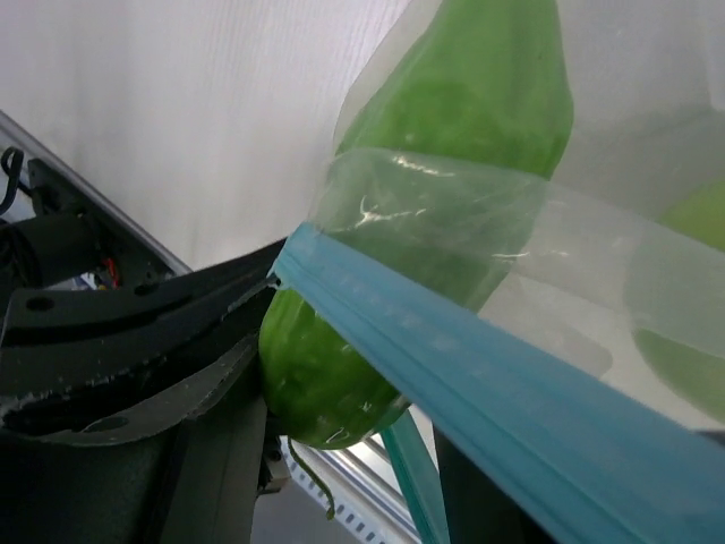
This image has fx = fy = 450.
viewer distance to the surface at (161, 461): 6.1 cm
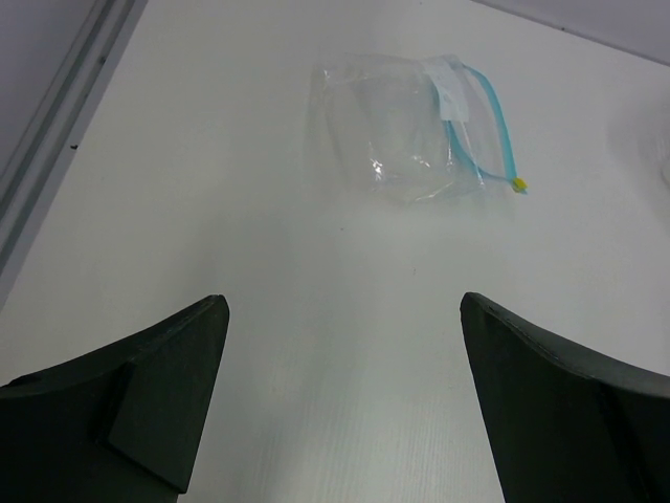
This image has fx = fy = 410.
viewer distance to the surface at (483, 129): 50.0 cm
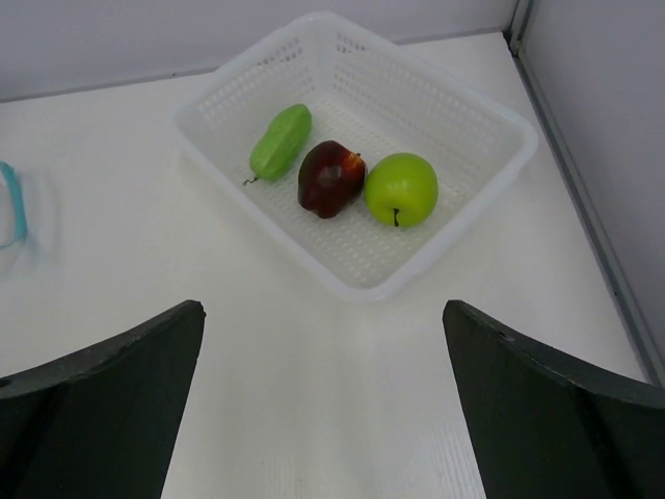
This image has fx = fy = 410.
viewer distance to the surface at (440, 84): 45.3 cm
